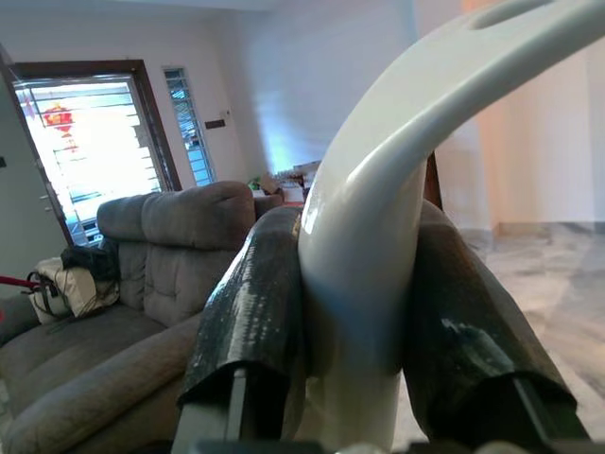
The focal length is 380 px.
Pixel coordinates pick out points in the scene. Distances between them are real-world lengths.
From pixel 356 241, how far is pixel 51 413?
1067mm

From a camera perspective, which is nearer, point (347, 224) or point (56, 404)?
point (347, 224)

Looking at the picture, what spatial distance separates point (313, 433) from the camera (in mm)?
84

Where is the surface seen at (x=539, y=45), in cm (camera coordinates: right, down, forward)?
(3.7, -2.7, 6.0)

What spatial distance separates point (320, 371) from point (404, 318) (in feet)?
0.065

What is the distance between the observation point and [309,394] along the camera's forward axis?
0.256 ft

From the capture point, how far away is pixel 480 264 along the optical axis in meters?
0.069

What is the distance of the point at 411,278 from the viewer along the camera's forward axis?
66 mm

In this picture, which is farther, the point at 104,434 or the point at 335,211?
the point at 104,434

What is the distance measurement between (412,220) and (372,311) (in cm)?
1.7

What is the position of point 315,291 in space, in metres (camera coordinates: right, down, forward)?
(0.002, 0.012, 0.065)

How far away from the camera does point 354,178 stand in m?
0.058

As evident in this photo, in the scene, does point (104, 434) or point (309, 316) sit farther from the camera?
point (104, 434)

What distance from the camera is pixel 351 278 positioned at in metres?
0.062

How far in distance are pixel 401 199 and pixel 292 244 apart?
0.072 ft

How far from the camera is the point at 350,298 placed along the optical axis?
2.48 inches

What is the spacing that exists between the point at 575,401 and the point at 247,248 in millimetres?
61

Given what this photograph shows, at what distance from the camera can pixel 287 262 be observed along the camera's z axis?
0.066m

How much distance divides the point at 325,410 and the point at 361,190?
0.162ft

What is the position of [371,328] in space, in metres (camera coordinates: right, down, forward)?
(0.012, 0.019, 0.066)

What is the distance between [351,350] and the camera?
2.71 inches
